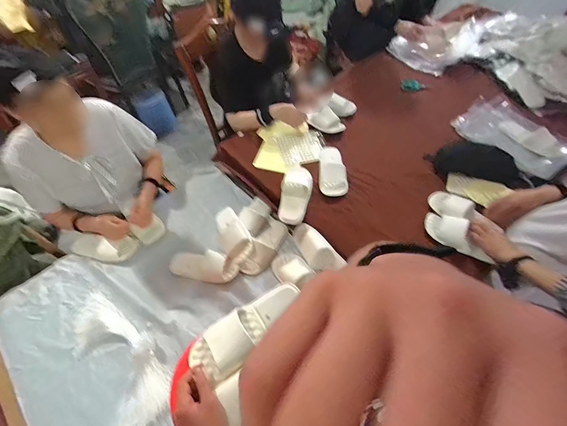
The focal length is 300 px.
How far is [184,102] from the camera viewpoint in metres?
2.369

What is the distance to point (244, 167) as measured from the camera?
3.705ft

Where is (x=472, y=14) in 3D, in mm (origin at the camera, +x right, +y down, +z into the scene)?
(931, -976, 1462)

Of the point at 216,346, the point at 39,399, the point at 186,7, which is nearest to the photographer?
the point at 216,346

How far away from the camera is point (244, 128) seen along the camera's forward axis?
4.013ft

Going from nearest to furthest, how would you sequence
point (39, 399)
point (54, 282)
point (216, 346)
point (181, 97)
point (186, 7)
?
point (216, 346) < point (39, 399) < point (54, 282) < point (186, 7) < point (181, 97)

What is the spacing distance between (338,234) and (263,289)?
12.09 inches

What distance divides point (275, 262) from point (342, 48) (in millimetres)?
1564

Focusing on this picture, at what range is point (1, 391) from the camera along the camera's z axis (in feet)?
2.657

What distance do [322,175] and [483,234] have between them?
54.1 cm

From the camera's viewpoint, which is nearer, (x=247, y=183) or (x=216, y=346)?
(x=216, y=346)

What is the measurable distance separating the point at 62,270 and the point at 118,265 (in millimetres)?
179

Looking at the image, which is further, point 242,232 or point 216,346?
point 242,232

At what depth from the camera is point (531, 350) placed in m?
0.072

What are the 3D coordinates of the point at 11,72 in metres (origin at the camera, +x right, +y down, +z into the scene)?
(-0.644, -0.333, 0.700)

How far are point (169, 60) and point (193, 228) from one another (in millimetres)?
1734

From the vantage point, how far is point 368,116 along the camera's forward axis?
4.446 ft

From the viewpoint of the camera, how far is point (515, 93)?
4.233 ft

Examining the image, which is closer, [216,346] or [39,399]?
[216,346]

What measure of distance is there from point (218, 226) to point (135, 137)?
0.450m

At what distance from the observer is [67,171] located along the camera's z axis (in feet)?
3.125

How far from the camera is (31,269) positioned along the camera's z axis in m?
1.275

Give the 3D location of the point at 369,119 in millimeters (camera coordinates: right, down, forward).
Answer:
(396, -429, 1360)
